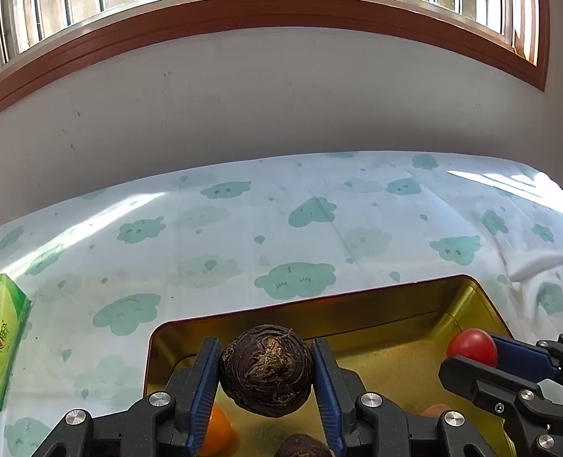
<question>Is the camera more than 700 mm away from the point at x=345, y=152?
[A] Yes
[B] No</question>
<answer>[B]</answer>
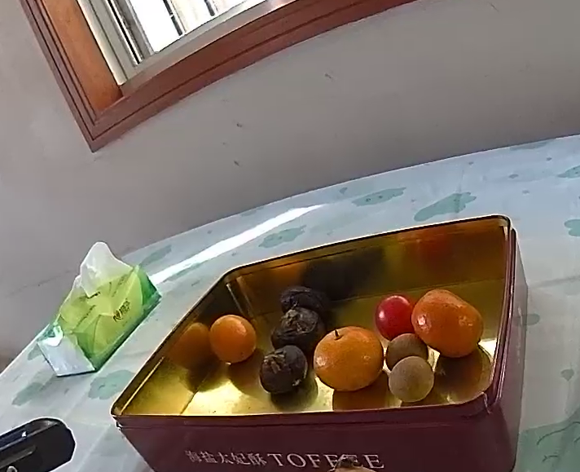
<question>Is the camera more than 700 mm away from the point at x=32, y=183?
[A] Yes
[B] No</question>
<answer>[A]</answer>
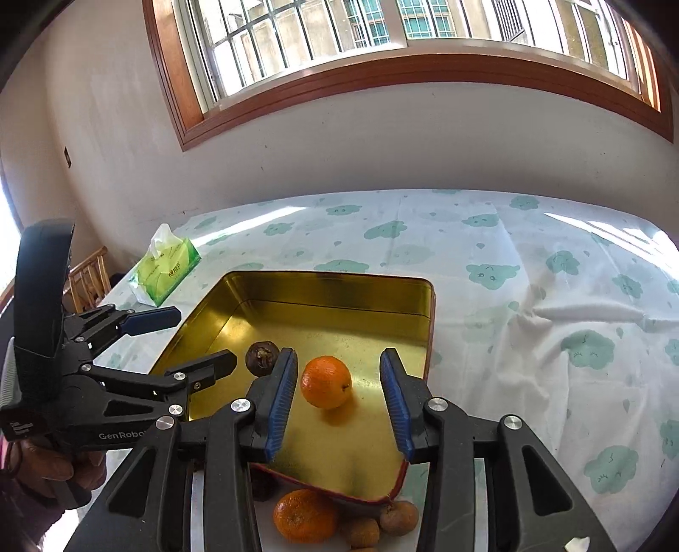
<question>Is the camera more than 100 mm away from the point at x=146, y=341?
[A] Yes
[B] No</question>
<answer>[A]</answer>
